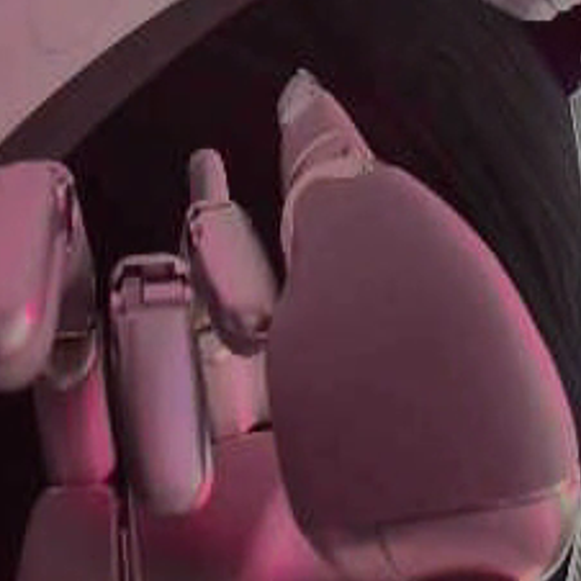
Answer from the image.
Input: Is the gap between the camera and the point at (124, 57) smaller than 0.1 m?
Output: No
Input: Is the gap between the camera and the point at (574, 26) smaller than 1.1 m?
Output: No
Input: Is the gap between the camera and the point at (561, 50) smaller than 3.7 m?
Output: Yes
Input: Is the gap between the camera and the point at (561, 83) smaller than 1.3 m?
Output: No
